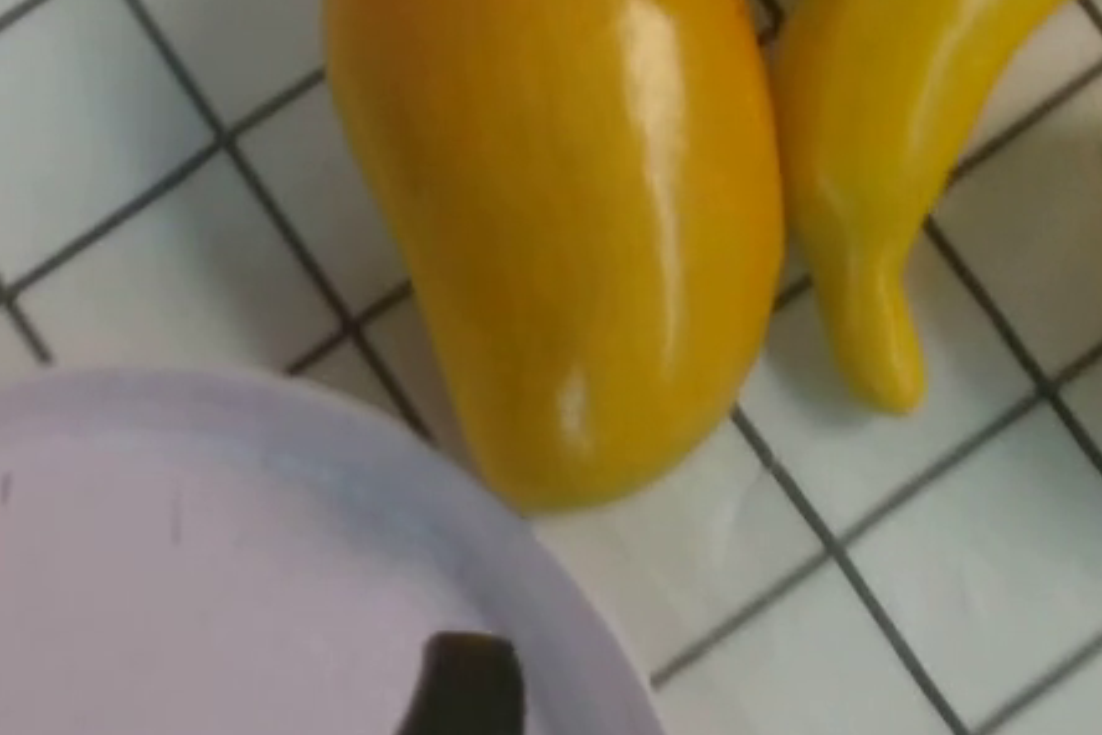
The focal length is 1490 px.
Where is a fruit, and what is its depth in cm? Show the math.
Position in the image: (552, 90)
Edges: (373, 192), (765, 80)
Size in the image = sqrt((765 - 373)^2 + (192 - 80)^2) = 408 px
Physical size: about 6.4 cm
Distance from the camera = focal length * physical size / size in the image = 1490 * 6.4 / 408 = 23.4 cm
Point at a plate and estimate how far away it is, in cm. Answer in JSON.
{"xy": [1, 721], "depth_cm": 26.2}
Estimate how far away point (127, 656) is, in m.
0.26
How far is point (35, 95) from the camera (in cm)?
27.7
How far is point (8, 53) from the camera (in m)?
0.28
